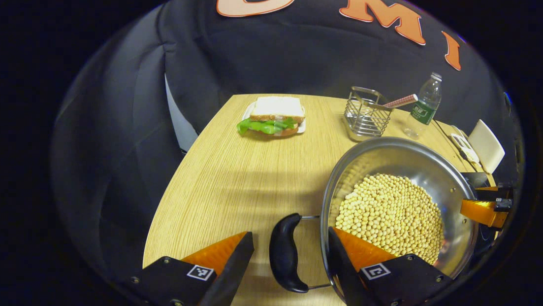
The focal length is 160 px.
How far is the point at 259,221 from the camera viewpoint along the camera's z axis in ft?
0.56

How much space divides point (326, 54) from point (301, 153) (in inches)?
14.74

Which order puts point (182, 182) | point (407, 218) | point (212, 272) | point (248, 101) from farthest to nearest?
point (248, 101) → point (182, 182) → point (407, 218) → point (212, 272)

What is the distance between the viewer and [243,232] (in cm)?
12.6

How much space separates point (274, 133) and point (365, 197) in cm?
17.6

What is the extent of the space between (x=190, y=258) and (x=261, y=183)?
15.2 cm

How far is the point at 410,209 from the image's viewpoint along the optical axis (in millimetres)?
143

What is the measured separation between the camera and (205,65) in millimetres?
427

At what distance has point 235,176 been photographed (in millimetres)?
226

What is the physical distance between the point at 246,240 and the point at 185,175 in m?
0.17

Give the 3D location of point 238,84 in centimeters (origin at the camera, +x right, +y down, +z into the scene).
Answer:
(-12.2, -27.7, 49.5)

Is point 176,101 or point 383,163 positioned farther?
point 176,101

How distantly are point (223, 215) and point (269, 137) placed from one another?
6.90 inches

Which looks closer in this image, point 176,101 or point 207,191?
point 207,191

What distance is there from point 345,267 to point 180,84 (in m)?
0.71

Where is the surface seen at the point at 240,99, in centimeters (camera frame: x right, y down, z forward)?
(-9.7, -18.6, 44.9)

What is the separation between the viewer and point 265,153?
0.26 metres

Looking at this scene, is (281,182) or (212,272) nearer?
(212,272)

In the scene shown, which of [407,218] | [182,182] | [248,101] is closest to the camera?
[407,218]

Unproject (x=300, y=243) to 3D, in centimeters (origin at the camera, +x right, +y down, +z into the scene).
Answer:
(3.0, 11.5, 14.6)

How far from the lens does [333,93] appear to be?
1.551 ft

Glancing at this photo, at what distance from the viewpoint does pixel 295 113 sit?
0.27m

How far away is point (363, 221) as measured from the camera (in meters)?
0.15
